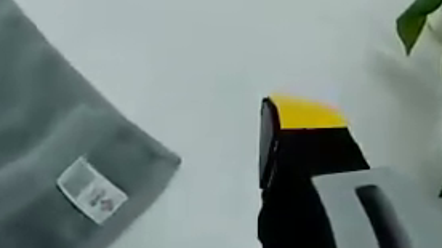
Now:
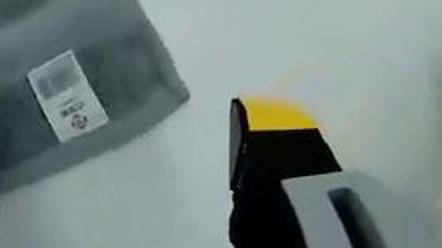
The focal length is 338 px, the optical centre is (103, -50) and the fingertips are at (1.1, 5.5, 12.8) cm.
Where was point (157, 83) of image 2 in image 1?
[153, 159]
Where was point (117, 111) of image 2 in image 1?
[131, 188]
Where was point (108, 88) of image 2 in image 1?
[117, 175]
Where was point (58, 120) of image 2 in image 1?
[90, 209]
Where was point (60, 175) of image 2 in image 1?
out of view
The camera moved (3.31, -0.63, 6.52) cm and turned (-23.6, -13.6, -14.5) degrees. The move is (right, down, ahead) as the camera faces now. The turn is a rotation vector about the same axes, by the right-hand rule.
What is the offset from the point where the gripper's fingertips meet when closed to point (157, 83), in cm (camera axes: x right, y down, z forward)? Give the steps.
Same point in image 1: (153, 159)
Lens distortion: too large to triangulate
Depth ≈ 18.2 cm
Right of the camera ≈ 3.1 cm
Down from the camera ≈ 7.6 cm
Offset = (right, down, depth) − fingertips = (3.1, 7.6, 18.2) − (1.1, 5.5, 12.8) = (2.0, 2.1, 5.4) cm
Between the fingers? no
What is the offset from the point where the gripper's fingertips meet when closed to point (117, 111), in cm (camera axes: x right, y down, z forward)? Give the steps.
Same point in image 1: (131, 188)
Lens distortion: too large to triangulate
Depth ≈ 17.5 cm
Right of the camera ≈ 0.8 cm
Down from the camera ≈ 9.1 cm
Offset = (right, down, depth) − fingertips = (0.8, 9.1, 17.5) − (1.1, 5.5, 12.8) = (-0.3, 3.6, 4.7) cm
Between the fingers? no
